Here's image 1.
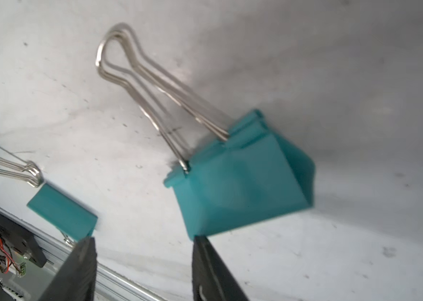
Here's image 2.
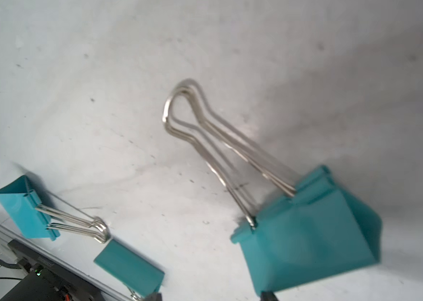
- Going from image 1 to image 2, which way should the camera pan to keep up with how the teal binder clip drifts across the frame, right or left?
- Right.
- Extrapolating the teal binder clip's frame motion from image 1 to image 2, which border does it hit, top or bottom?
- Bottom.
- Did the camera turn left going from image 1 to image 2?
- Yes.
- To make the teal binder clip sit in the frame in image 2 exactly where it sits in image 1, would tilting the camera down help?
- Yes.
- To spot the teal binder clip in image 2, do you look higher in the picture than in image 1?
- No.
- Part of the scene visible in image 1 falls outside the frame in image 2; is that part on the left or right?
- Right.
